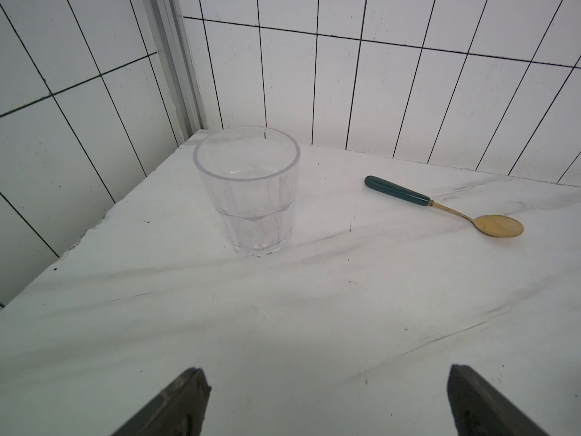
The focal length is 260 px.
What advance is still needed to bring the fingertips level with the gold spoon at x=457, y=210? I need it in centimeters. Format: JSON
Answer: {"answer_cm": 23.4}
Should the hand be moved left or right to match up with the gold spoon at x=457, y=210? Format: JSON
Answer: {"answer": "right"}
